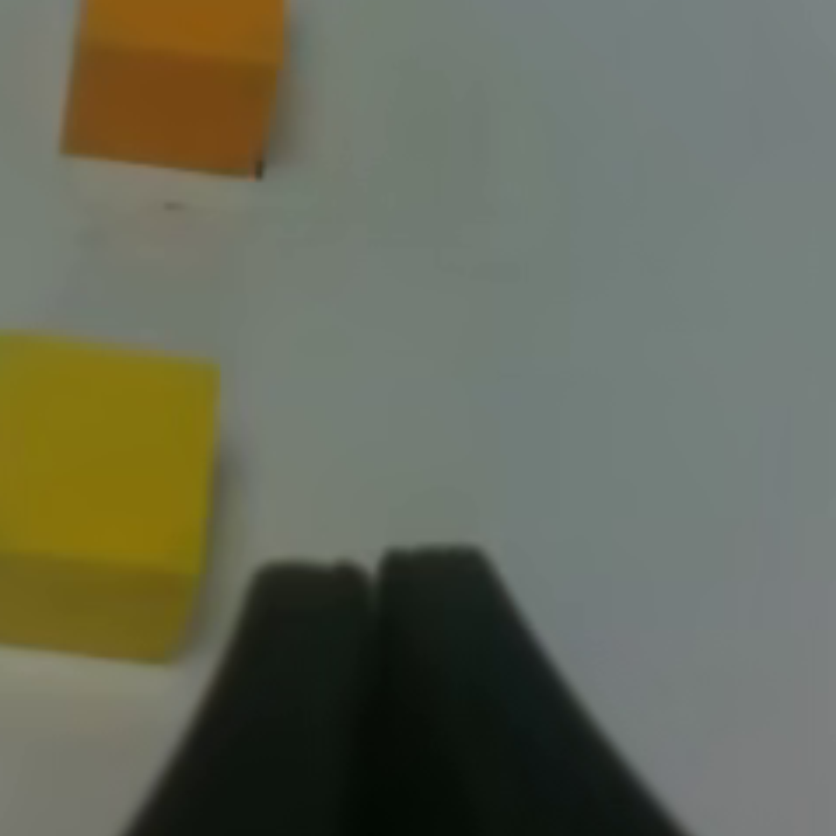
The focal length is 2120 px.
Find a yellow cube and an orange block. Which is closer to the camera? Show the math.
Yellow cube: pixel (92, 442), depth ≈ 36.2 cm
Orange block: pixel (180, 36), depth ≈ 41.6 cm
Compare the depths: 36.2 < 41.6
Answer: yellow cube
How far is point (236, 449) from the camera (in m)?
0.409
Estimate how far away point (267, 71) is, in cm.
41.9
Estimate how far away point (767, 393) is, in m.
0.442
